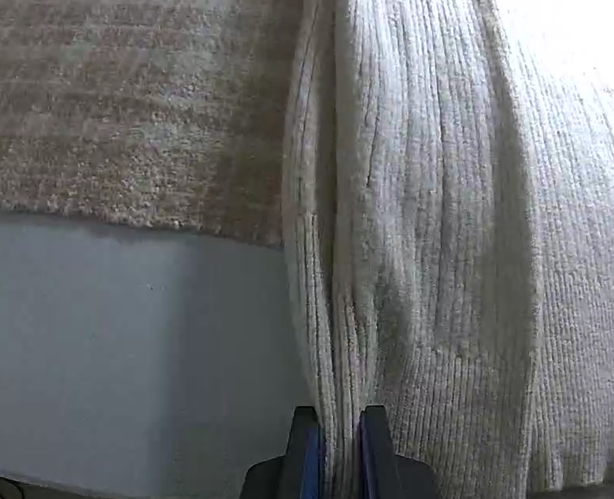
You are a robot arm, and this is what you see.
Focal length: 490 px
How far into the scene is the sweater at pixel column 475, row 170, counting from the camera? Answer in meters. Just the number. Answer "missing" if you can't see it.

0.149

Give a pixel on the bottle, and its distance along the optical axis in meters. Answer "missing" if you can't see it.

missing

